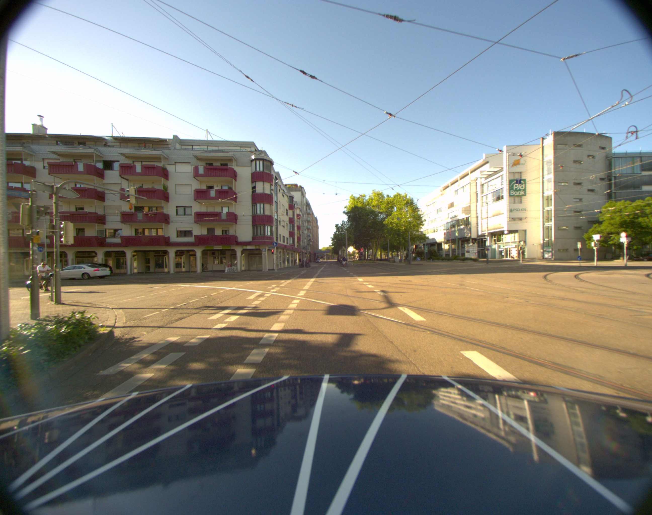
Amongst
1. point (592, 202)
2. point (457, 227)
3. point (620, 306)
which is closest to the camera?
point (620, 306)

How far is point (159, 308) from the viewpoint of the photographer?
28.0ft

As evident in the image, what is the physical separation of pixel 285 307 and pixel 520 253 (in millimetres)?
68191

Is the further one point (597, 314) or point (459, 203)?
point (459, 203)

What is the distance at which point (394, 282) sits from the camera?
51.4ft

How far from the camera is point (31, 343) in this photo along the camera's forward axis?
11.7 feet

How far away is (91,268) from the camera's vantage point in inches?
887

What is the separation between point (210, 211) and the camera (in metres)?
29.3

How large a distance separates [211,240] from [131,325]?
23578 mm

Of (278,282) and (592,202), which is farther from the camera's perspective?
(592,202)

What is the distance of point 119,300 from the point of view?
1087 cm

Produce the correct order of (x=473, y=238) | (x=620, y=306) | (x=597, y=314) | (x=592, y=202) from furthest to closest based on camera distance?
(x=473, y=238)
(x=592, y=202)
(x=620, y=306)
(x=597, y=314)

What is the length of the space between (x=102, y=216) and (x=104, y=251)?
169 inches

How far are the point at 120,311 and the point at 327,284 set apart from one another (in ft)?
31.0

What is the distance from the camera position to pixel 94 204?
27.8 metres

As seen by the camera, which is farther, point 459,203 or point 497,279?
point 459,203

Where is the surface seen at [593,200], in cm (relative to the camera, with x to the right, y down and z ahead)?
(5288, -1188, 4556)

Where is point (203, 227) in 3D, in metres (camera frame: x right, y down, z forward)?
(-15.70, -4.18, 29.13)

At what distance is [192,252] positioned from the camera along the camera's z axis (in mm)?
32862

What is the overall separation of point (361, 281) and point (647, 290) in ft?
43.9

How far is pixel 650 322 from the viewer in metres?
5.72

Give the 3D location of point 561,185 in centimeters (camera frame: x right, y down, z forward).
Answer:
(4562, -1440, 4455)

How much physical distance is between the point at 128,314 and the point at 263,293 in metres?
4.95
